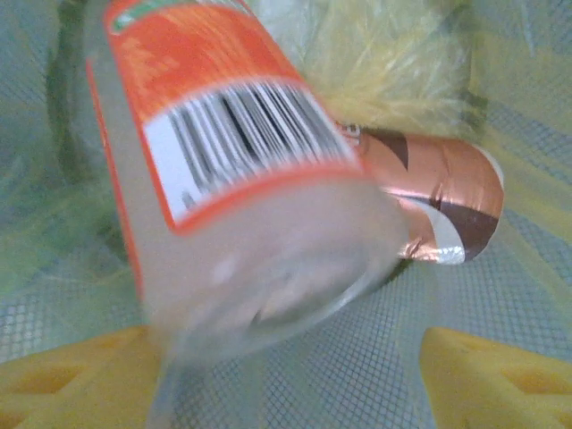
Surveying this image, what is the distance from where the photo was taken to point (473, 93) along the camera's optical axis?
0.629 feet

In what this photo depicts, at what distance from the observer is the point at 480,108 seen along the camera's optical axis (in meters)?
0.190

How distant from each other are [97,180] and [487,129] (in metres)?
0.204

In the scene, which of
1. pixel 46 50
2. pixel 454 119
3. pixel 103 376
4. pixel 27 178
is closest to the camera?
pixel 103 376

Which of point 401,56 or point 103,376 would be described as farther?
point 401,56

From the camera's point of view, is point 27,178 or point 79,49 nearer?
point 27,178

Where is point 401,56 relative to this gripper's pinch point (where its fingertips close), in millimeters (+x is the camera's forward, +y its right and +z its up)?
(91, 59, 117)

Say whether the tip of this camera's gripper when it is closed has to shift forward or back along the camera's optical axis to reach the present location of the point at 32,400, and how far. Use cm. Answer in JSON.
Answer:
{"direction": "back", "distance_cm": 3.5}

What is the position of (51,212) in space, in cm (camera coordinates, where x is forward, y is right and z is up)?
(14.6, -10.0, 0.0)

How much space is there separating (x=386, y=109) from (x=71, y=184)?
0.537ft

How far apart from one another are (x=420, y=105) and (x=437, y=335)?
145 millimetres

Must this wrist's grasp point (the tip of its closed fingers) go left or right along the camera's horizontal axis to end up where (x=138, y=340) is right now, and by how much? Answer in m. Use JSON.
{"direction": "left", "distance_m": 0.036}

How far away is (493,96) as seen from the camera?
0.597ft

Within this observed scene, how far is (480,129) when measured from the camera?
19.1 cm

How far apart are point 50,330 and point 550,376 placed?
145mm

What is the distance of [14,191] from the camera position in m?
0.137

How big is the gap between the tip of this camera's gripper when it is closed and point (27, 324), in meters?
0.092

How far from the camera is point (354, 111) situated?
0.191 m

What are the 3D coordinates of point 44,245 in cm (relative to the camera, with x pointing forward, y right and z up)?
(13.6, -9.6, -1.3)

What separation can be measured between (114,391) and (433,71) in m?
0.198

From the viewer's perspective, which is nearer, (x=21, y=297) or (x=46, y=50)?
(x=21, y=297)

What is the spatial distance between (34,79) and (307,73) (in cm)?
13.4

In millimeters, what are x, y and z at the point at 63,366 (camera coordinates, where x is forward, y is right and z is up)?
(70, -46, -31)

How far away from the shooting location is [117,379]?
0.235ft

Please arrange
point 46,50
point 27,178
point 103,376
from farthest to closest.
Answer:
point 46,50 → point 27,178 → point 103,376

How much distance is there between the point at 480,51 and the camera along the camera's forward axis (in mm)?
184

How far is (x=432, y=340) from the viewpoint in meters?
0.087
